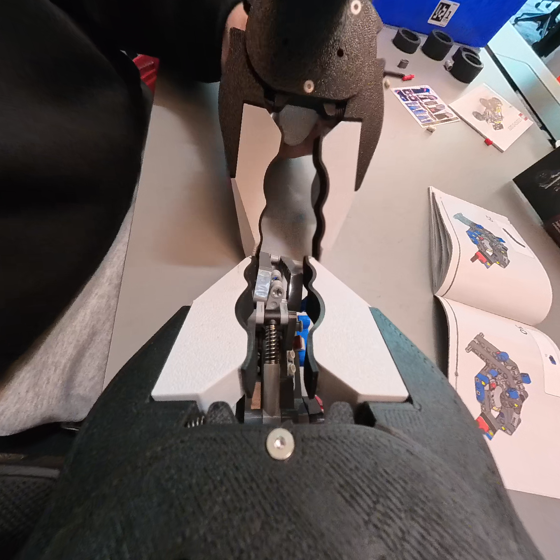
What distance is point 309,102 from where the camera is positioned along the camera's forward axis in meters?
0.144

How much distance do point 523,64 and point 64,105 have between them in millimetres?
809

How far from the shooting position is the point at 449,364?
0.180 m

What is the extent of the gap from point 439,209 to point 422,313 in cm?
11.7

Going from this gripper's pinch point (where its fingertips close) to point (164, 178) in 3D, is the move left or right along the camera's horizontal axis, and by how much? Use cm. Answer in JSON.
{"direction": "left", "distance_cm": 9.7}

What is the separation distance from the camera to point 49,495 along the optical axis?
140 millimetres

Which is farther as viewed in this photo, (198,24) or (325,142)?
(198,24)

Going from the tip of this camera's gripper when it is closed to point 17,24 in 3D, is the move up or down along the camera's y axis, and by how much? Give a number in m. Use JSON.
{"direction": "up", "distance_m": 0.144}

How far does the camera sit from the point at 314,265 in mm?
120

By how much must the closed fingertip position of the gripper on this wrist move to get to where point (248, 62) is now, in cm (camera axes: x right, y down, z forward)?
(-1.7, -10.6, -2.3)

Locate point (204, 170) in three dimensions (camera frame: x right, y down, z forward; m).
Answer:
(-0.067, -0.097, 0.209)

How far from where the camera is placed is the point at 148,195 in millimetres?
187

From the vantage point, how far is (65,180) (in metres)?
0.167

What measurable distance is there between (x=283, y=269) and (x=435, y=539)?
5.22 inches

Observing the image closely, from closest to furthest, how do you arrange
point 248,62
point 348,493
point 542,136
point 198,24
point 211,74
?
point 348,493, point 248,62, point 198,24, point 211,74, point 542,136

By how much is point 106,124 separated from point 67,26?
6.4 centimetres

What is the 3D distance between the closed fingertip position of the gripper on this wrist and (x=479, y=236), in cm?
21.4

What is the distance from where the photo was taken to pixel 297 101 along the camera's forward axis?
14.4 cm

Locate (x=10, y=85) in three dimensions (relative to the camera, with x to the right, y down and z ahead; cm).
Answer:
(-16.3, -11.8, 14.2)

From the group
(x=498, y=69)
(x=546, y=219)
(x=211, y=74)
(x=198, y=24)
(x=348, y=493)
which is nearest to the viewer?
(x=348, y=493)

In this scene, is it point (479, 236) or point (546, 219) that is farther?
point (546, 219)

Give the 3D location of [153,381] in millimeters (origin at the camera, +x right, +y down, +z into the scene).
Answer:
(-35, 28, 66)

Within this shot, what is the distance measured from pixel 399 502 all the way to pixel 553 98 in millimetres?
769

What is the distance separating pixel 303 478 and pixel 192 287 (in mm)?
144

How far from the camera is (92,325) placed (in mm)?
193

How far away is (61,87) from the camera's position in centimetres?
16.9

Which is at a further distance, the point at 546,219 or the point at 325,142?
the point at 546,219
